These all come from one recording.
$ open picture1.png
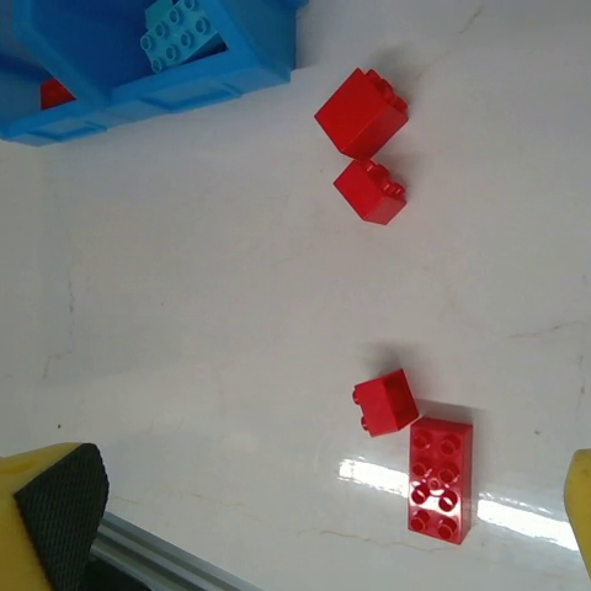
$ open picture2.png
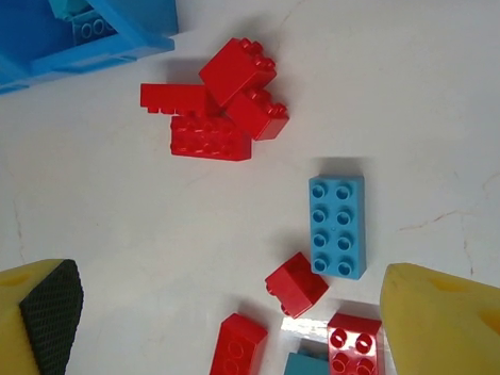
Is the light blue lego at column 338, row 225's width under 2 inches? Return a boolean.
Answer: true
